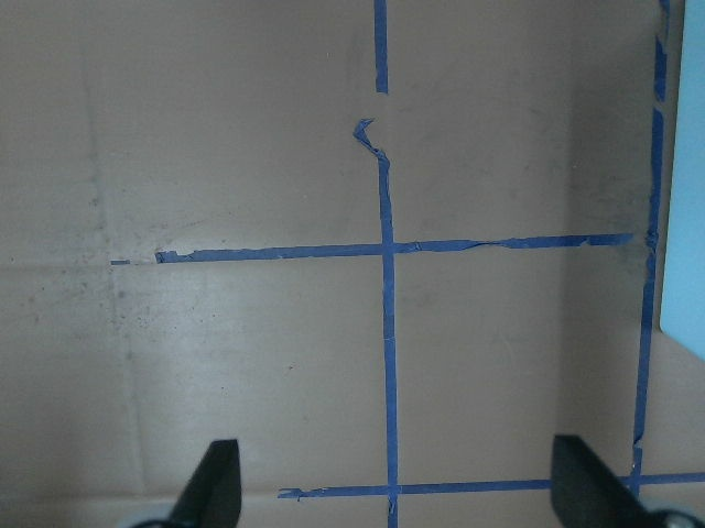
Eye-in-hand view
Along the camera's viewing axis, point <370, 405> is 48.6 cm out.
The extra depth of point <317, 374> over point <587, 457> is 35.1 cm.
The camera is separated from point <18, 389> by 48.5 cm.
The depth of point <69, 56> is 43.0 cm.
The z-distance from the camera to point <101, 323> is 47.3 cm.
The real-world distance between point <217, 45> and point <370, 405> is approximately 35.0 cm.
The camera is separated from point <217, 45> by 42.8 cm.
